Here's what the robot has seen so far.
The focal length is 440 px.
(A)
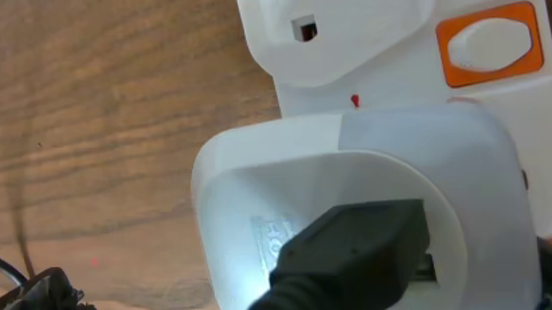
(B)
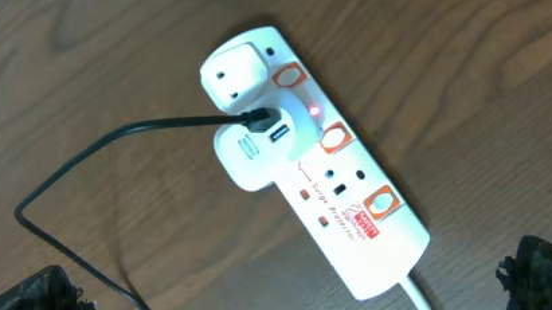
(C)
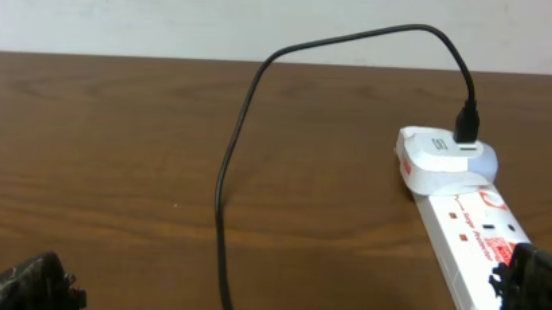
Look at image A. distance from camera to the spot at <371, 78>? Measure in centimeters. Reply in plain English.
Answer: Roughly 10.3 centimeters.
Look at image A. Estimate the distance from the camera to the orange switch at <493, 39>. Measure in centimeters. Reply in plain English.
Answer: Looks like 9.4 centimeters.
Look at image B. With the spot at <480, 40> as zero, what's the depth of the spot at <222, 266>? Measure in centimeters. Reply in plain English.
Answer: Just about 5.2 centimeters.
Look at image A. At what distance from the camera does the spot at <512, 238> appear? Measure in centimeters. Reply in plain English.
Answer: 7.1 centimeters or so.
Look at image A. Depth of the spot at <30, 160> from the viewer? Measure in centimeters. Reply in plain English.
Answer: Roughly 20.0 centimeters.
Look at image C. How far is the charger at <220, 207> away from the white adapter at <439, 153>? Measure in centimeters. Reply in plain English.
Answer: It's about 17.7 centimeters.
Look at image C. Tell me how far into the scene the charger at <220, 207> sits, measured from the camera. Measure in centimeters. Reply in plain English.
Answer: 36.0 centimeters or so.
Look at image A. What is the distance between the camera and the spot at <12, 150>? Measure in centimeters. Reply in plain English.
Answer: 20.4 centimeters, roughly.
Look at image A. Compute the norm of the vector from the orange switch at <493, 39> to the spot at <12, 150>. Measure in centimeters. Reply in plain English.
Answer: Just about 20.5 centimeters.
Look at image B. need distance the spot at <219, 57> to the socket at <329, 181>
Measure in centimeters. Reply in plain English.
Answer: Roughly 12.1 centimeters.
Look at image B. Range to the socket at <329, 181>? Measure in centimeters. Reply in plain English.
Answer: Approximately 29.9 centimeters.
